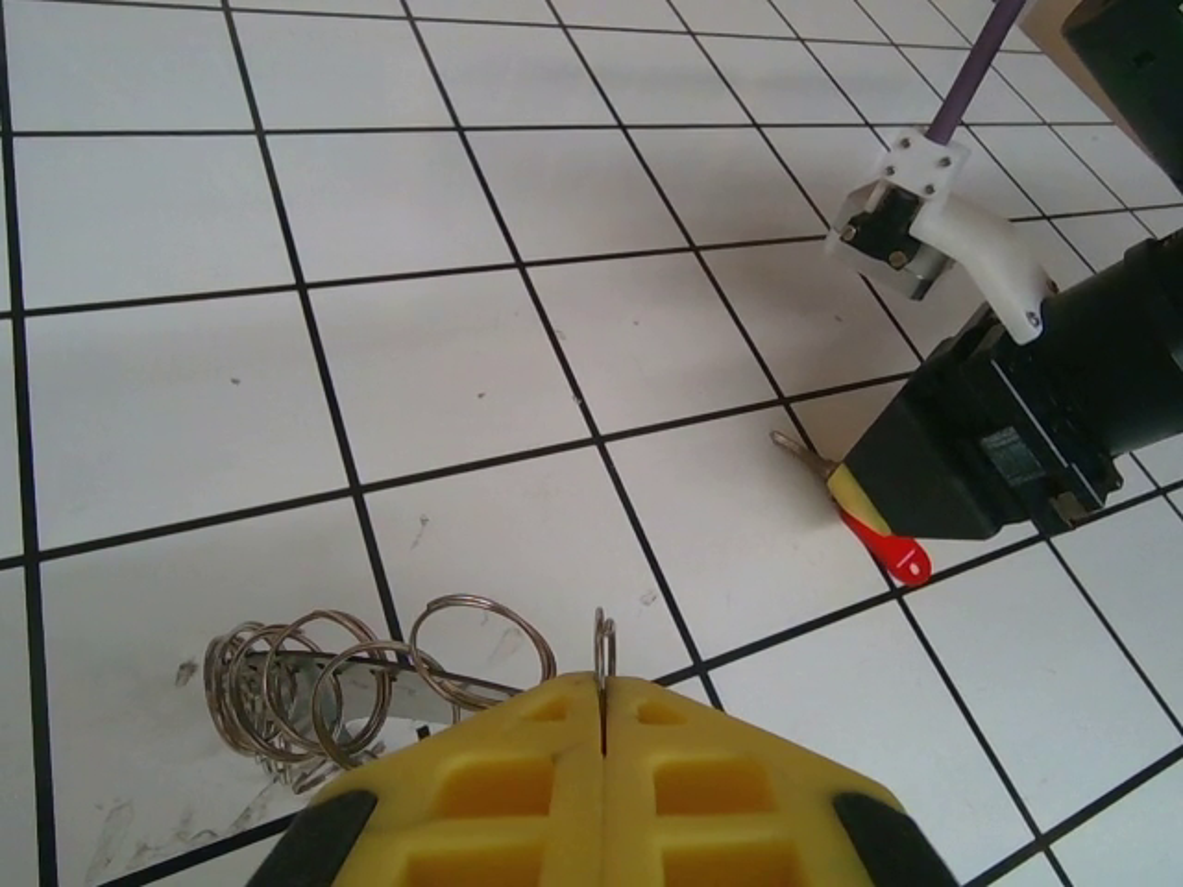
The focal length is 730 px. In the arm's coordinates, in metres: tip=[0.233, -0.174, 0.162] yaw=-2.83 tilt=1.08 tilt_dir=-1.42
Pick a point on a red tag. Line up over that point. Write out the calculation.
Red tag: pixel (901, 555)
Spot straight below the gripper: (446, 842)
Gap right in the picture ≈ 0.179 m
Gap up in the picture ≈ 0.113 m
Picture right, in the arm's axes = (cos(yaw), sin(yaw)) = (cos(-2.83), sin(-2.83)) = (-0.952, -0.307)
Picture up, in the arm's axes = (-sin(yaw), cos(yaw)) = (0.307, -0.952)
Move = gap right · picture right + gap up · picture up = 0.179 · (-0.952, -0.307) + 0.113 · (0.307, -0.952) = (-0.136, -0.163) m
New position = tip + move = (0.233, -0.174) + (-0.136, -0.163) = (0.097, -0.337) m
Distance to move = √((-0.136)² + (-0.163)²) = 0.212 m
Lined up to begin with (within 0.02 m)? 0.212 ≥ 0.02, so no
